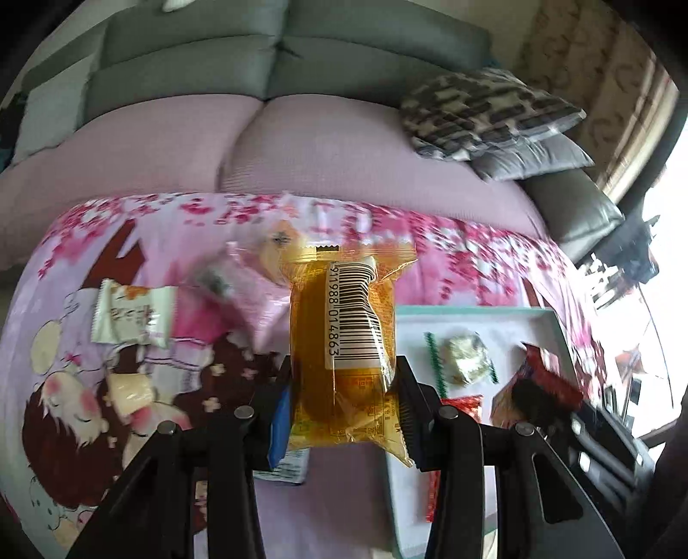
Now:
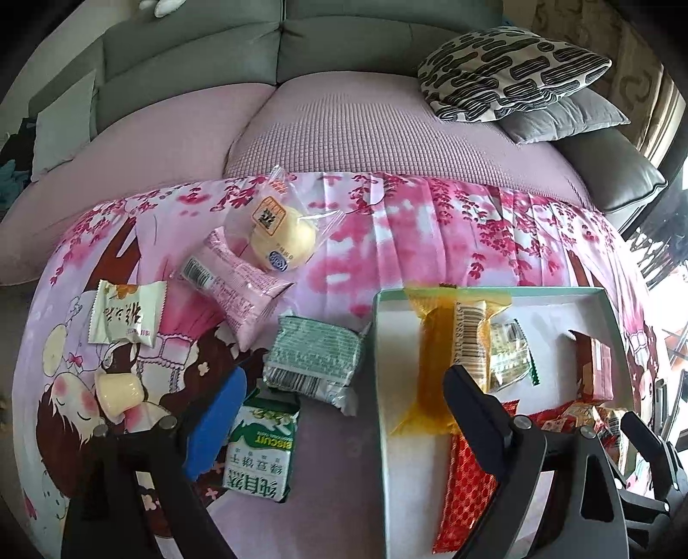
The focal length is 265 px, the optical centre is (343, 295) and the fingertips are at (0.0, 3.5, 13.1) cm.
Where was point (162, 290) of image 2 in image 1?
[173, 295]
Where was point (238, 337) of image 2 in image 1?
[254, 341]
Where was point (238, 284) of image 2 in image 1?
[258, 295]
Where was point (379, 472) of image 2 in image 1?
[383, 454]
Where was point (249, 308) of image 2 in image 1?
[267, 316]
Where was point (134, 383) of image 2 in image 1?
[147, 384]
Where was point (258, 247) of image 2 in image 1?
[270, 264]
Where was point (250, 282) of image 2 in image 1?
[270, 294]
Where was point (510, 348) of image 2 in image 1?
[474, 354]
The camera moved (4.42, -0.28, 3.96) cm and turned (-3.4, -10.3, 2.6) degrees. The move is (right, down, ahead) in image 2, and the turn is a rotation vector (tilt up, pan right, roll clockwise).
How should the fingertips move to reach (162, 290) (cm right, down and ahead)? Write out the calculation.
In image 1: (173, 295)
Lens distortion: too large to triangulate
Depth by eye ≈ 20.2 cm
Right of the camera ≈ -16.6 cm
Down from the camera ≈ -0.5 cm
From the fingertips = (right, down, depth) - fingertips = (-16.6, -0.5, 20.2) - (0.0, 3.5, 13.1) = (-16.6, -4.0, 7.1) cm
Between the fingers? no
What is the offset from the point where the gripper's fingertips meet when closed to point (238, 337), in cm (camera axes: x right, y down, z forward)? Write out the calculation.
In image 1: (254, 341)
Lens distortion: small
Without the rotation = (254, 341) rotated by (3.4, 10.3, -2.6) degrees = (307, 326)
Shift in x = 307 - 238 = 69 px
Pixels from centre = 307 - 343 = -36 px
Depth = (focal length · move right - pixels from centre · move ahead) / shift = (265 · 4.42 - (-36) · 3.96) / 69 = (1171.3 - (-142.56)) / 69 = 1313.86 / 69 = 19.0 cm
Right of the camera ≈ -8.0 cm
Down from the camera ≈ 3.2 cm
From the fingertips = (right, down, depth) - fingertips = (-8.0, 3.2, 19.0) - (0.0, 3.5, 13.1) = (-8.0, -0.3, 5.9) cm
Between the fingers? no
